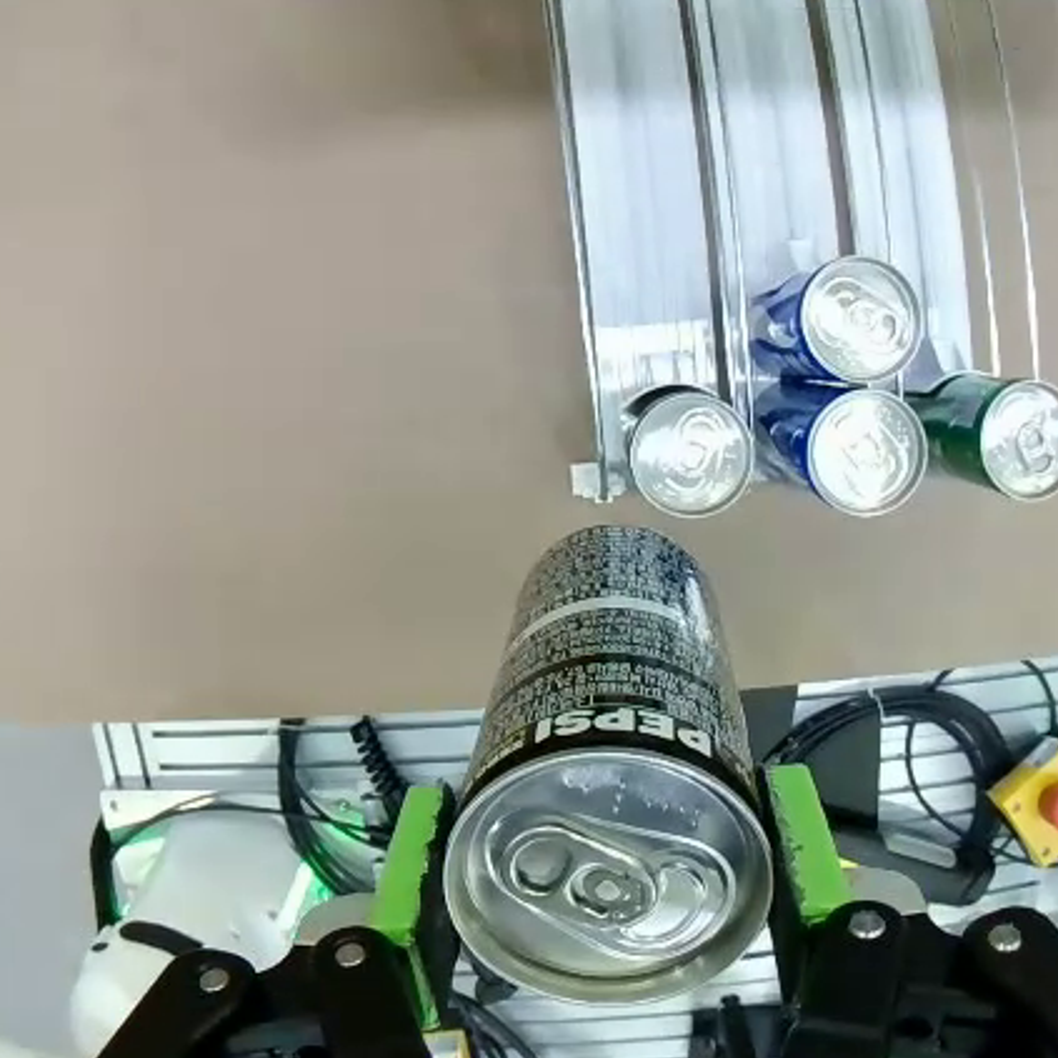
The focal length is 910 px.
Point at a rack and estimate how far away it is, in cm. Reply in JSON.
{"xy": [741, 193], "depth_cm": 45.2}
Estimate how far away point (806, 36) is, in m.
0.43
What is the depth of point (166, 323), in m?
0.49
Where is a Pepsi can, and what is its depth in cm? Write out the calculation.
Location: (604, 779)
Opposite edges: (471, 764), (751, 764)
Span in the image = 751 - 471 = 280 px
Physical span ~ 4.3 cm
Depth = focal length * physical span / span in the image = 910 * 4.3 / 280 = 14.0 cm
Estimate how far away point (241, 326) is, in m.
0.48
